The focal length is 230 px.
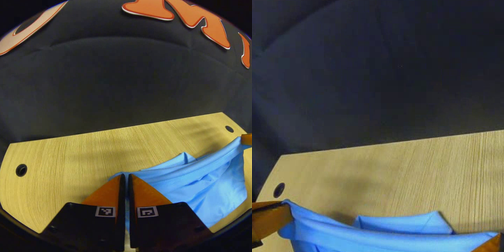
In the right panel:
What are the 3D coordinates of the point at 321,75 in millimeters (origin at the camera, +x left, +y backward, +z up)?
(98, -353, 85)

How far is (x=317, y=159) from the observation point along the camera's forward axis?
0.556 metres

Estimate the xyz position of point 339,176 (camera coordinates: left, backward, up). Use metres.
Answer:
(0.085, -0.447, -0.107)

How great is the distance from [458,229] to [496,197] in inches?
2.56

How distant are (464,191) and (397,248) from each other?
123 millimetres

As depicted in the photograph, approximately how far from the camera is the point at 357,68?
12.38 inches

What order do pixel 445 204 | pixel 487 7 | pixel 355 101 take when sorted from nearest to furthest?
1. pixel 487 7
2. pixel 445 204
3. pixel 355 101

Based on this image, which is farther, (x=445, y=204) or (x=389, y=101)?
(x=389, y=101)

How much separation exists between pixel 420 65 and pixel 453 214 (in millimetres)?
210

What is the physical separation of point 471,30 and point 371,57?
132mm

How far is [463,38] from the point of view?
0.221 metres

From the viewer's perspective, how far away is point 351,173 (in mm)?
434

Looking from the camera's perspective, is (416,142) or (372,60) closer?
(372,60)

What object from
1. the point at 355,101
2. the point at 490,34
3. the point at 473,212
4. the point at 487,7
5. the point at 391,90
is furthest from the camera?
the point at 355,101

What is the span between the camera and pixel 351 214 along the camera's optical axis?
0.350 m

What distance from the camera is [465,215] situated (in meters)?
0.239

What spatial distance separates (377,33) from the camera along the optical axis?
10.22 inches

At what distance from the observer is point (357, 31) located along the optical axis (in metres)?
0.269

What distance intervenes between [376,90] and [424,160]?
0.144 metres

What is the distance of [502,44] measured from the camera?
20.5cm

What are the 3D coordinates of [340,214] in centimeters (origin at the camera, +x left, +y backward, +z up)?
(7.9, -36.4, -15.7)

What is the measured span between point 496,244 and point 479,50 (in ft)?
0.716

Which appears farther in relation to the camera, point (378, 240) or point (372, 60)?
point (372, 60)
